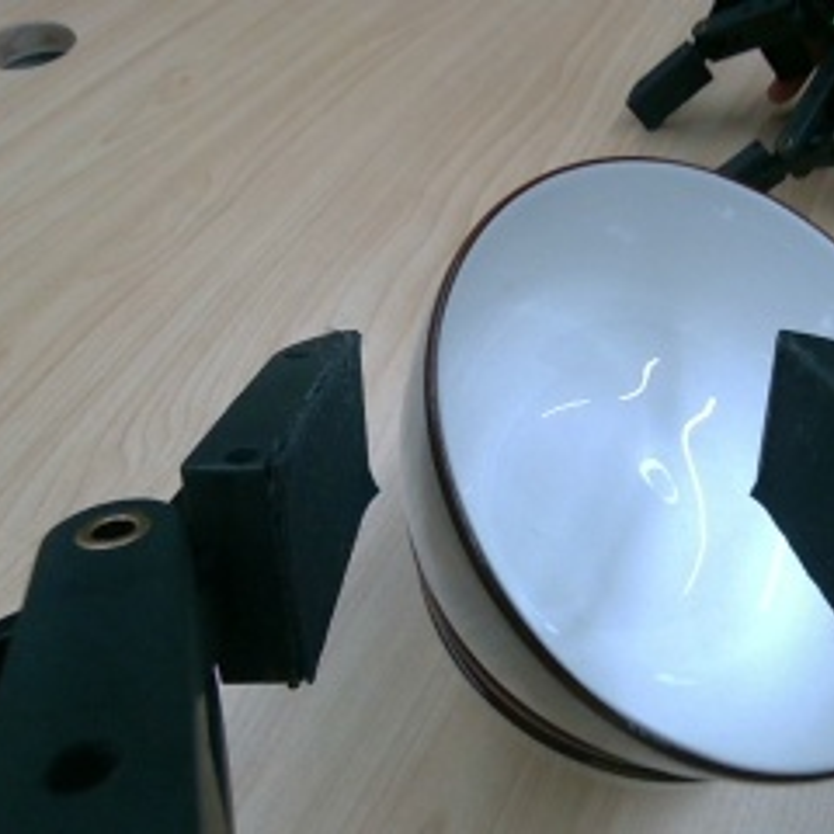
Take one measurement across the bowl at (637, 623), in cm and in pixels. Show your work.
Physical size ~ 13.3 cm
Opposite edges: (679, 165), (679, 776)
Apparent size = 776 - 165 = 611 px
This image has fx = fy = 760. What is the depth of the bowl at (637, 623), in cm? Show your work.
Depth = focal length * physical size / apparent size = 760 * 13.3 / 611 = 16.5 cm
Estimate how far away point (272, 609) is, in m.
0.08
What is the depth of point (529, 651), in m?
0.14
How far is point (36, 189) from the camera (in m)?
0.34
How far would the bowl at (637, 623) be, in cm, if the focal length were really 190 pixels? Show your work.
Depth = focal length * physical size / apparent size = 190 * 13.3 / 611 = 4.1 cm
